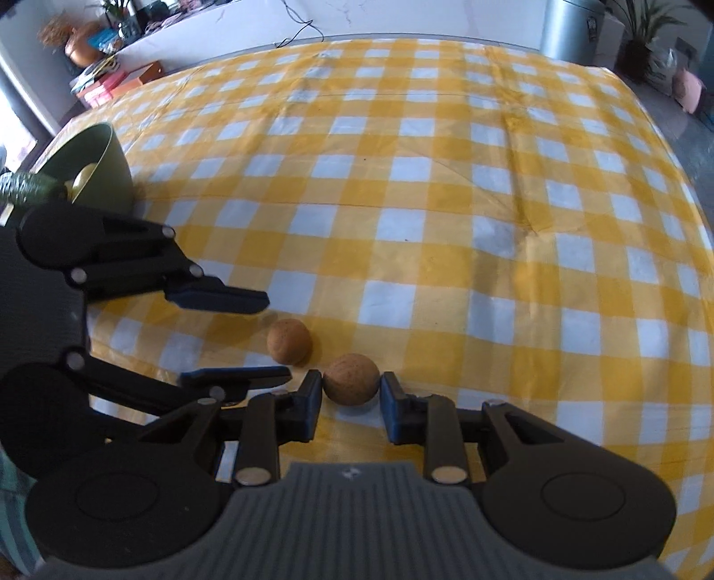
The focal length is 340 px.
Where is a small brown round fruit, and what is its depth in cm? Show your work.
Position in the image: (350, 381)
Edges: (351, 353), (351, 405)
Apparent span = 405 - 353 = 52 px
Actual span: about 2.3 cm
Depth = focal length * actual span / apparent span = 340 * 2.3 / 52 = 15.0 cm
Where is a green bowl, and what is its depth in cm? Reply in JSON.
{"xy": [107, 190], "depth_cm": 21.2}
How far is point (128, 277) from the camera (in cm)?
12.7
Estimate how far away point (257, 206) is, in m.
0.245
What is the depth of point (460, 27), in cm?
107.8
